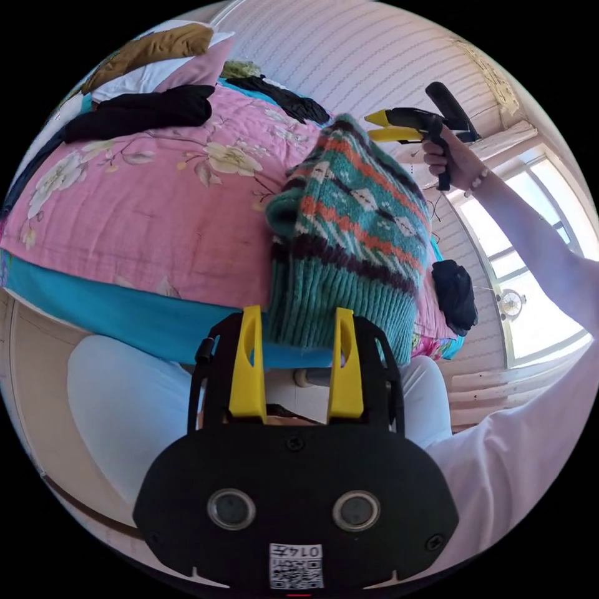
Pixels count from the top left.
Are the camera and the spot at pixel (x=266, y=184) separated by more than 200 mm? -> yes
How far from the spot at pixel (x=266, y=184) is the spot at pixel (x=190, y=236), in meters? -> Close to 0.170 m.
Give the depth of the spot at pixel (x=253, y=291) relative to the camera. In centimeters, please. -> 21.7 cm from the camera.
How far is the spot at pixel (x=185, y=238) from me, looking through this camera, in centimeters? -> Around 17.6 cm.
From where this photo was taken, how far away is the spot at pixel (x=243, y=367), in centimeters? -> I'd say 7.6 cm.
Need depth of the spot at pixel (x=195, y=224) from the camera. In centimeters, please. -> I'd say 18.5 cm.
